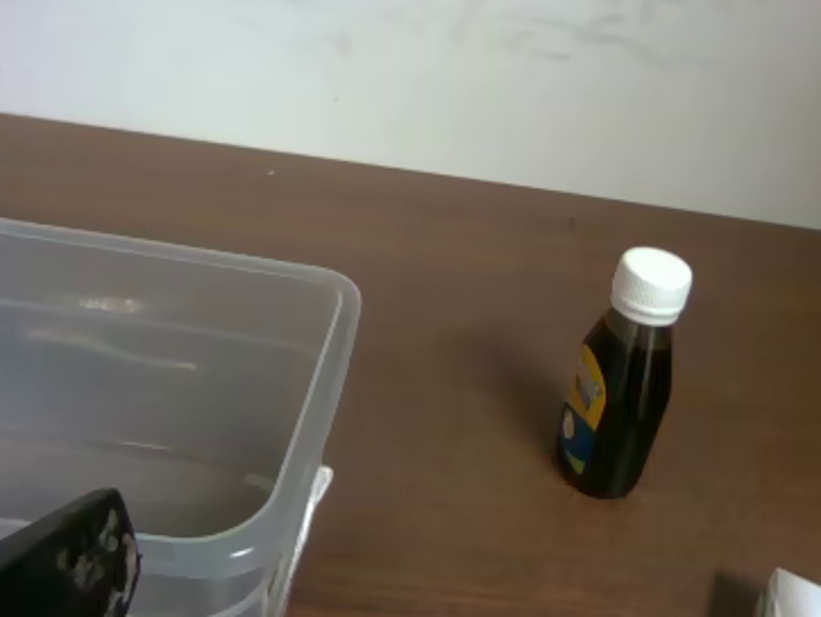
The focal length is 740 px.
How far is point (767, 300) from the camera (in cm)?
54.4
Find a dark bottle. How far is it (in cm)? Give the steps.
Position in the image: (615, 409)
Edge pixels: (580, 360), (670, 386)
Size in pixels = √((670 - 580)² + (386 - 360)²) = 94 px
Physical size ≈ 3.9 cm
Depth = focal length · physical size / size in pixels = 740 · 3.9 / 94 = 30.7 cm
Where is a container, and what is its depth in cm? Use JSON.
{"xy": [80, 361], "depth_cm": 29.6}
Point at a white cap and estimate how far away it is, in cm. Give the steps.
Position in the image: (656, 275)
Edge pixels: (615, 274), (686, 298)
Size in pixels = √((686 - 615)² + (298 - 274)²) = 75 px
Physical size ≈ 2.9 cm
Depth = focal length · physical size / size in pixels = 740 · 2.9 / 75 = 28.6 cm
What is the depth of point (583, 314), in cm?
47.8
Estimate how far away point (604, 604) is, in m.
0.287
